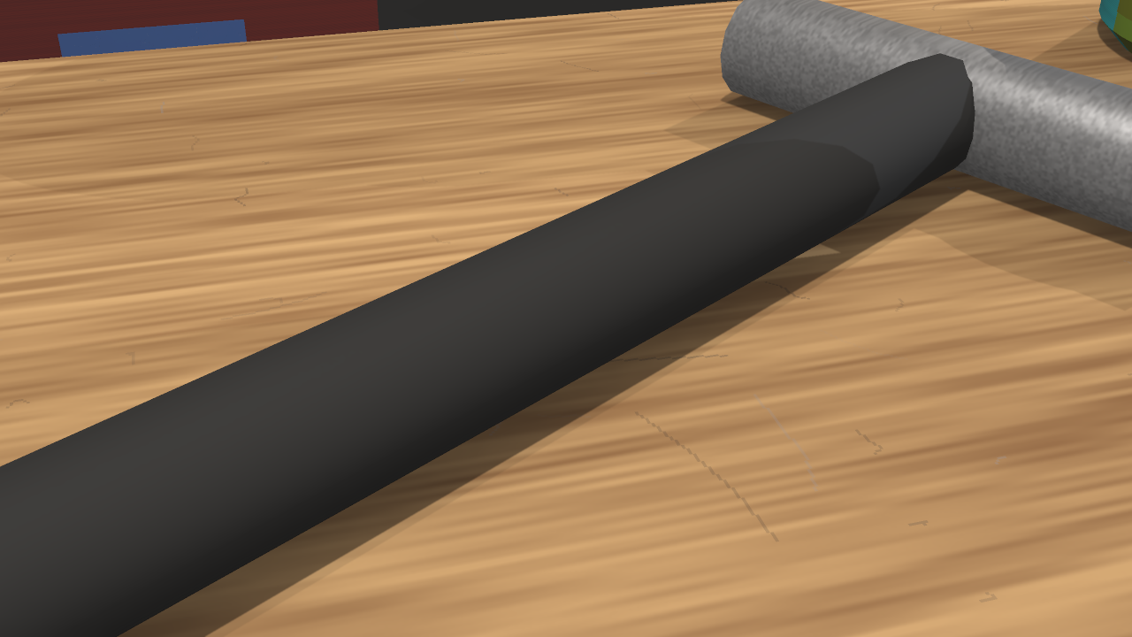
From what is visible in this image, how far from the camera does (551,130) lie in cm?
30.0

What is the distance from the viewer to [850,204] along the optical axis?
9.44 inches

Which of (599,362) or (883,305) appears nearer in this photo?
(599,362)

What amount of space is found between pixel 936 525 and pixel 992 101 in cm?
11.5

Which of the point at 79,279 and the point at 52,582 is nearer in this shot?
the point at 52,582

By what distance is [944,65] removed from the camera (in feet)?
0.88

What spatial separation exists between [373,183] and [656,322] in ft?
0.30

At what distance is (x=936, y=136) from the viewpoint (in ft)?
0.84

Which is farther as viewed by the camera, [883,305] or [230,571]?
[883,305]

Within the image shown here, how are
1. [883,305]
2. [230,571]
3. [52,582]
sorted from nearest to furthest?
[52,582], [230,571], [883,305]

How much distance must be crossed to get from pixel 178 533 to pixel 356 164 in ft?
0.47

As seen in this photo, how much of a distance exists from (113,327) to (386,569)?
8.2cm

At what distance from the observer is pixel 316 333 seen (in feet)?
0.58

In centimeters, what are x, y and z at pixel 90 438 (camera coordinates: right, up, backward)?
(-5.8, -1.5, -15.6)

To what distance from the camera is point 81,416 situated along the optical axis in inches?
7.99

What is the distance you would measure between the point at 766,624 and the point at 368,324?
0.07 m

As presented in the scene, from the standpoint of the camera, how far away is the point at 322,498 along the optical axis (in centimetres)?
16.9

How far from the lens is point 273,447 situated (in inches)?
6.40

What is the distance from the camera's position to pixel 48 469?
0.496 feet

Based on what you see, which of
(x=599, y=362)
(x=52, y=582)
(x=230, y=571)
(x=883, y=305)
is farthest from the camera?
(x=883, y=305)

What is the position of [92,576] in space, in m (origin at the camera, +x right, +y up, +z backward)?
(-0.054, -0.030, -0.147)

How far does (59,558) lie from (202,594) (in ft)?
0.09

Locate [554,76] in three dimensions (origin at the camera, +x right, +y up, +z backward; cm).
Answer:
(-0.3, 6.2, -33.0)
